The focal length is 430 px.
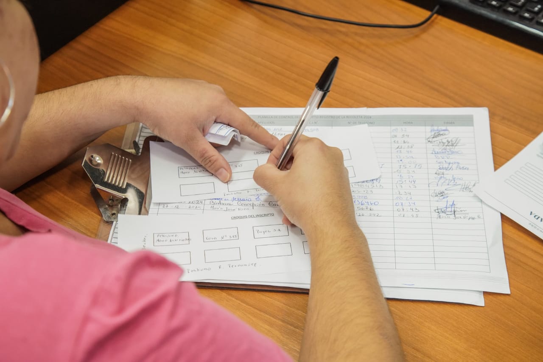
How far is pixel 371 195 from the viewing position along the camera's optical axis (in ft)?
2.23

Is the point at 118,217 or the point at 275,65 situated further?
the point at 275,65

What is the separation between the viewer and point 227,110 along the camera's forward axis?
0.70 metres

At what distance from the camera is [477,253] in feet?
2.05

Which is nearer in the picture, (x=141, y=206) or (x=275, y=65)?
(x=141, y=206)

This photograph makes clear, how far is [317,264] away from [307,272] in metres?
0.04

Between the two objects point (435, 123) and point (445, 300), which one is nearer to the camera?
point (445, 300)

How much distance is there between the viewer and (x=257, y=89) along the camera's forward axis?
80 centimetres

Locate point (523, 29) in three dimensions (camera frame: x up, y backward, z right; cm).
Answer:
(28, -81, 47)

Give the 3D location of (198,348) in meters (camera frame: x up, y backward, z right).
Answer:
(-0.13, -0.35, -0.06)

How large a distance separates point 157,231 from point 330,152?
0.28 meters

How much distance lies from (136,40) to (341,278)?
0.62 m

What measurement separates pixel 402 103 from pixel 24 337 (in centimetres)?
67

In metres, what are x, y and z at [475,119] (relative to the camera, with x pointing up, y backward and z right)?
(0.11, -0.76, 0.36)

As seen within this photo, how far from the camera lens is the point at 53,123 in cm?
69

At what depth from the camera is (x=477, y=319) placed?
0.58 meters

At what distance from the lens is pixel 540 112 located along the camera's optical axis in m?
0.77

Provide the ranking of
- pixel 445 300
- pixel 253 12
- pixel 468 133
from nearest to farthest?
pixel 445 300 → pixel 468 133 → pixel 253 12

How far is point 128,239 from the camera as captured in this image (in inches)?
25.1

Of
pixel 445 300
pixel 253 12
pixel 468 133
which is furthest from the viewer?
pixel 253 12

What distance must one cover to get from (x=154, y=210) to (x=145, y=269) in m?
0.33

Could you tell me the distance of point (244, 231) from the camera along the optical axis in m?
0.65

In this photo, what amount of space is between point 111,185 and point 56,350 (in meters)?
0.40
